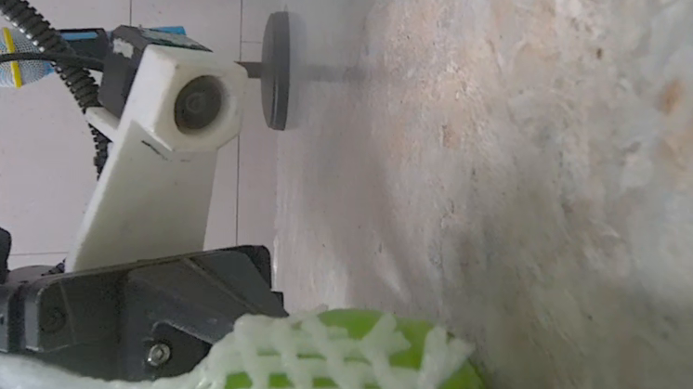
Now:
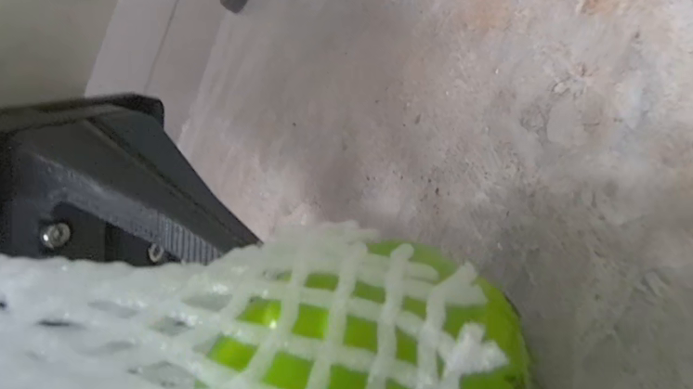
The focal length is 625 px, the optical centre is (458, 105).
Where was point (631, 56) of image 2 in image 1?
[473, 194]
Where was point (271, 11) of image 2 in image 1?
[300, 127]
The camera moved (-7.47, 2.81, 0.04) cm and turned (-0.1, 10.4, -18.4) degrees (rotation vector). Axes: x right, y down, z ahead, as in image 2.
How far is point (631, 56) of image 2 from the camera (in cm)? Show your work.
In image 1: (473, 194)
Lens distortion: small
With the camera's turn undone = (473, 194) rotated by (0.1, -10.4, 18.4) degrees = (331, 176)
Shift in x = 331 - 631 = -300 px
Pixels from centre = 331 - 458 = -127 px
Depth = (focal length · move right - pixels from centre · move ahead) / shift = (625 · (-7.47) - (-127) · 0.04) / (-300) = (-4668.75 - (-5.08)) / (-300) = -4663.67 / (-300) = 15.5 cm
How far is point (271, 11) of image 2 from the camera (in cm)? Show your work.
In image 1: (300, 127)
Lens distortion: small
With the camera's turn undone = (300, 127) rotated by (0.1, -10.4, 18.4) degrees = (175, 54)
Shift in x = 175 - 271 = -96 px
Pixels from centre = 175 - 458 = -283 px
Depth = (focal length · move right - pixels from centre · move ahead) / shift = (625 · (-7.47) - (-283) · 0.04) / (-96) = (-4668.75 - (-11.32)) / (-96) = -4657.43 / (-96) = 48.5 cm
